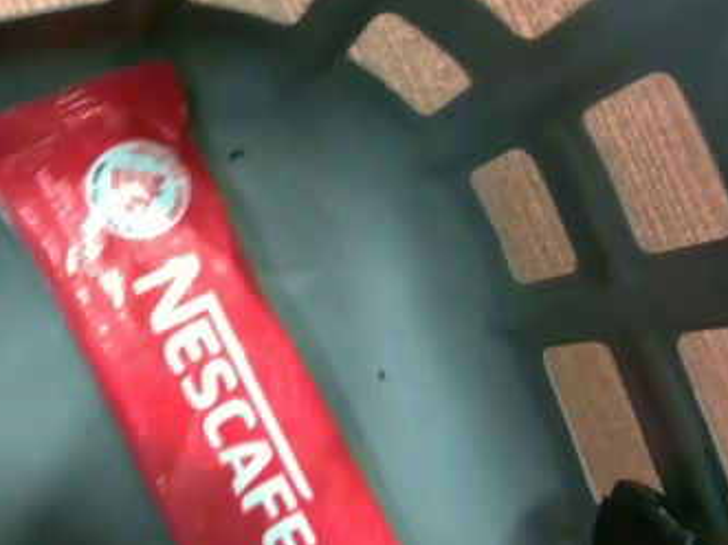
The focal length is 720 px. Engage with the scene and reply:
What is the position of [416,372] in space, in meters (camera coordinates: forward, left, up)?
(0.129, -0.009, -0.018)

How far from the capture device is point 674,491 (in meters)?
0.111

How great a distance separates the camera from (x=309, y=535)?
0.360 ft

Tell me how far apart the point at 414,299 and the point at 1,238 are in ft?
0.232

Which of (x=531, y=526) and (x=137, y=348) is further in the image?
(x=531, y=526)

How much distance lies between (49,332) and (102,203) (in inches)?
0.87

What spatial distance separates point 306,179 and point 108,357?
0.155ft

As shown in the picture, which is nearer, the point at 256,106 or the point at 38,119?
the point at 38,119

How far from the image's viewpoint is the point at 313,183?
0.420 ft

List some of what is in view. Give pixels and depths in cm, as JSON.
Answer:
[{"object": "red Nescafe stick sachet", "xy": [203, 401], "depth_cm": 10.8}]

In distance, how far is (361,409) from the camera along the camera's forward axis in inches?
4.97

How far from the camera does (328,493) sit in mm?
113

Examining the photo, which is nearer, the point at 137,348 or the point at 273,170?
the point at 137,348

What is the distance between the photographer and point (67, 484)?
0.103 m

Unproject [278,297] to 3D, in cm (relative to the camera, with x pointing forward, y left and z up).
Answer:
(12.4, 1.5, -0.4)

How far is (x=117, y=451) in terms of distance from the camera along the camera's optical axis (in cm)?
10.6

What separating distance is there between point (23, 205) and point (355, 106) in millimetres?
60

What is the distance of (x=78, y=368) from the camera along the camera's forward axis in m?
0.107
